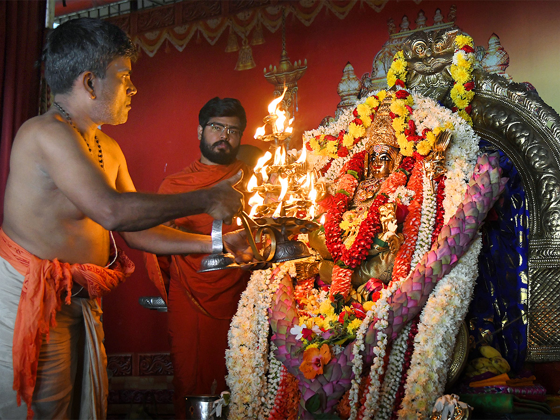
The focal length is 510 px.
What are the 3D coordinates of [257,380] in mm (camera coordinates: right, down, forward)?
(-139, 1068, 3197)

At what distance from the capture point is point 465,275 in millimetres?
2967

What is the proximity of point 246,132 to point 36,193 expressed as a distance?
2.68 metres

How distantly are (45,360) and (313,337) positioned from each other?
59.8 inches

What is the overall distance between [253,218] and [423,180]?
178 centimetres

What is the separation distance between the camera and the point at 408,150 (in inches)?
135

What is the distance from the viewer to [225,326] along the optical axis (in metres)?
4.11

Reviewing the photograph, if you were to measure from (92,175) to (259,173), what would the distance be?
2.85ft

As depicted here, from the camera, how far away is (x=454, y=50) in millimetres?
3600

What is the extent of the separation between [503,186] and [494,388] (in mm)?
1184

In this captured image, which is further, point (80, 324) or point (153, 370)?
point (153, 370)

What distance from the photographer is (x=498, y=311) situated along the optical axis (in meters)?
3.35

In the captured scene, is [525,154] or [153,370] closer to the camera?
[525,154]

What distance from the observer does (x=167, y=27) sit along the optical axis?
5148 millimetres

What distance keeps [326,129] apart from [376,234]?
1.11 metres

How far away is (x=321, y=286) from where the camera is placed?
3637 mm

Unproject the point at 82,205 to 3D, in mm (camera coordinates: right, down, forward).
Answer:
(-777, -17, 2008)

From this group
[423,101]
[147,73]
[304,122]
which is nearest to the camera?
[423,101]

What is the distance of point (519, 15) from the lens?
374 centimetres

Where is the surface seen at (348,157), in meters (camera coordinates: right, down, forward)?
(0.52, -0.39, 3.83)

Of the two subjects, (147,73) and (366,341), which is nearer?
(366,341)

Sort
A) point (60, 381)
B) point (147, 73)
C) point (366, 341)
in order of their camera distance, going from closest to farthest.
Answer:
point (60, 381), point (366, 341), point (147, 73)

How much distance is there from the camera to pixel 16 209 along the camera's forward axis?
2.15m
